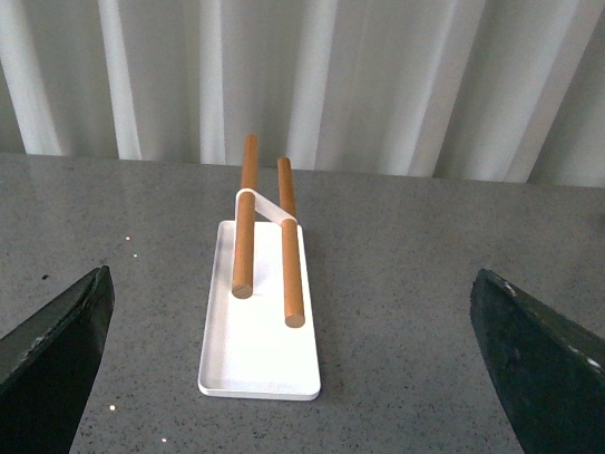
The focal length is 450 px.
For the TCP to aim directly at the white tray @ <254, 356>, the required in-plane correction is 0.003 m left and 0.260 m down.
The remaining forward travel before the fingers are even with the white tray @ <254, 356> is 0.197 m.
